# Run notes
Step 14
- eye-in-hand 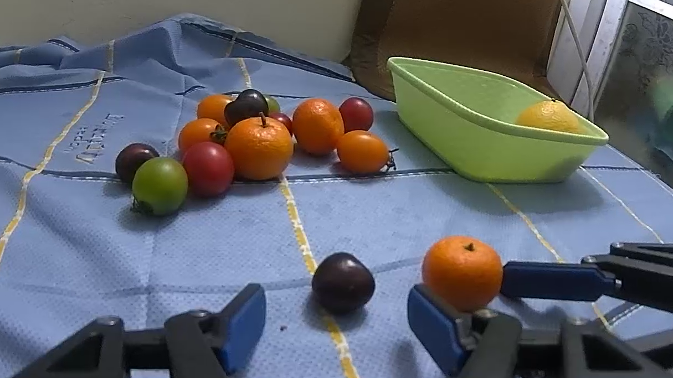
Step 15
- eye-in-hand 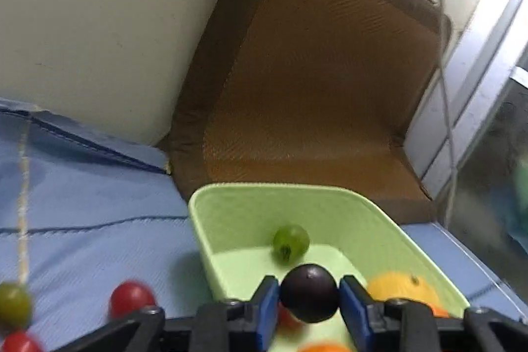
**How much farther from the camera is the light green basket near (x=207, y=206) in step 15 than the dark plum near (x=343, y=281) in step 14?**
87mm.

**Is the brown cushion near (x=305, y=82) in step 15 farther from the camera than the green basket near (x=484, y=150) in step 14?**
Yep.

